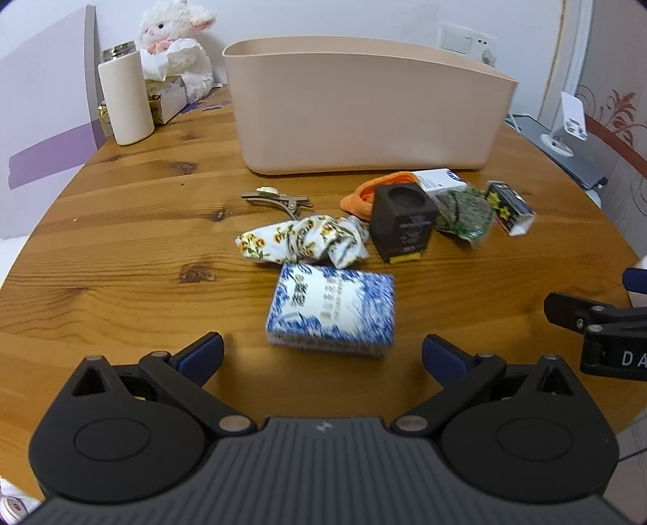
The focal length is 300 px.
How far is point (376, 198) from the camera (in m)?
0.19
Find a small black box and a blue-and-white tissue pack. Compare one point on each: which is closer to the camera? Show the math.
Small black box: pixel (403, 217), depth ~ 17.1 cm
Blue-and-white tissue pack: pixel (324, 309), depth ~ 14.8 cm
Compare the depths: 14.8 < 17.1
Closer to the camera: blue-and-white tissue pack
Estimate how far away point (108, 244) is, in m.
0.21
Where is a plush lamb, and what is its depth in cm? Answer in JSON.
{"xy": [172, 51], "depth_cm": 37.0}
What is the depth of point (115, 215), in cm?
23.3
